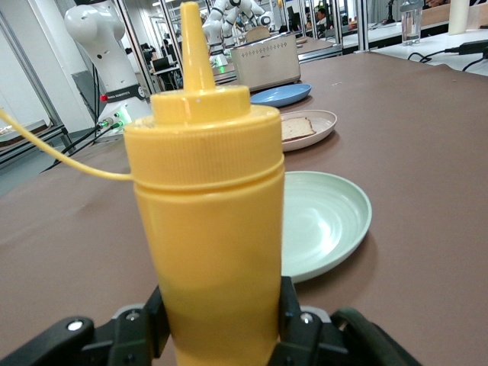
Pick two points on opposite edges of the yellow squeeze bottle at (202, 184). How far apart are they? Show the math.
True span ≈ 4.7 cm
Edge pixels: (135, 190), (282, 179)
Span in pixels = √((282 − 135)² + (190 − 179)²) = 147 px
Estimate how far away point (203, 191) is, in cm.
8.4
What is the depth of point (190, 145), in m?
0.080
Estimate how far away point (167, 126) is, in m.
0.083
